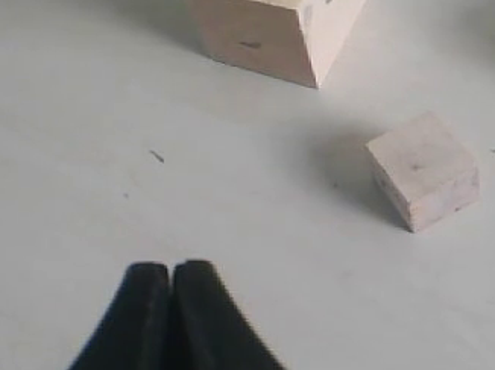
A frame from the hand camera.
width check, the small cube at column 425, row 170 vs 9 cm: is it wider no
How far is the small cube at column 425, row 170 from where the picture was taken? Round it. Roughly 38 cm from the viewpoint.
